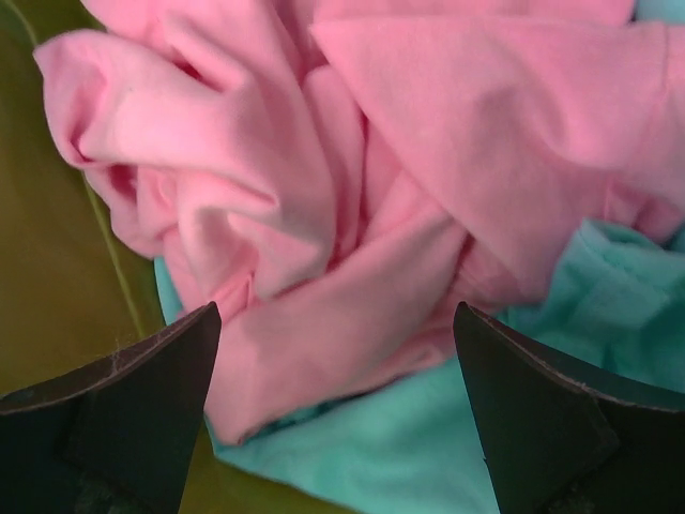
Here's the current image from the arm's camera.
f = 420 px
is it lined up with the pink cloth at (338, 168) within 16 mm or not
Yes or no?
No
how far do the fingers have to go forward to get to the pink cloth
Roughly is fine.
32 mm
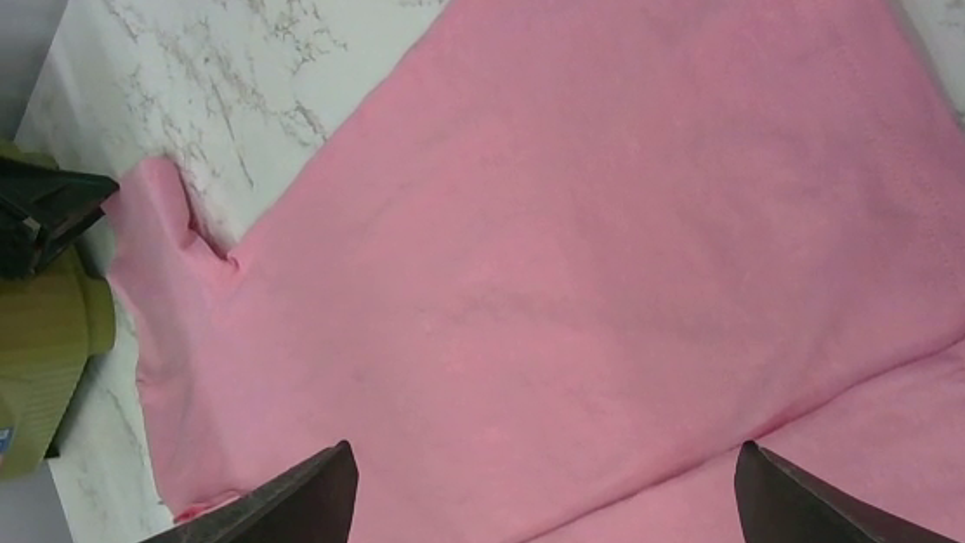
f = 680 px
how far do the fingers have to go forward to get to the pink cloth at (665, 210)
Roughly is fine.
145 mm
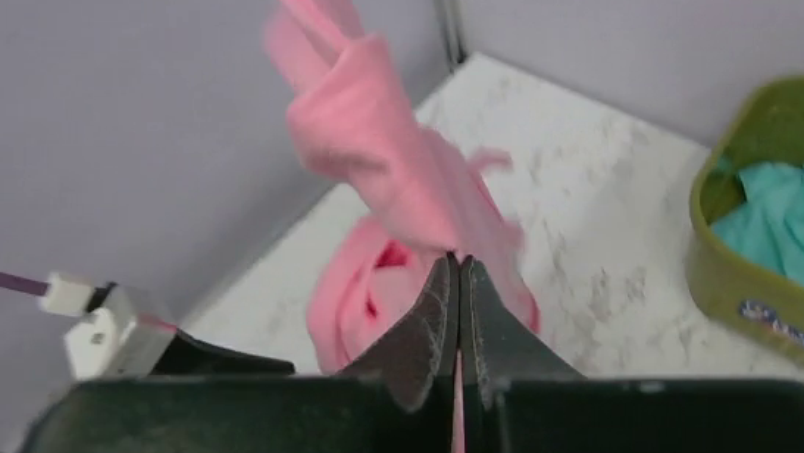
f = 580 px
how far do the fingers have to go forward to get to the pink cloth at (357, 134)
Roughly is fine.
40 mm
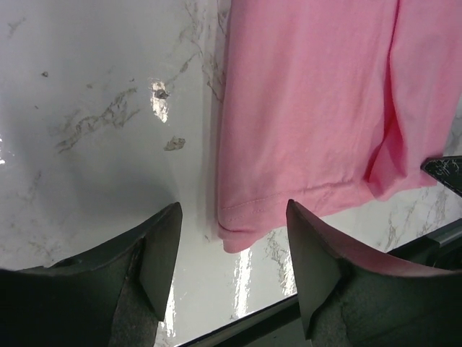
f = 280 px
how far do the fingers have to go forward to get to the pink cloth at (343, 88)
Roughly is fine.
80 mm
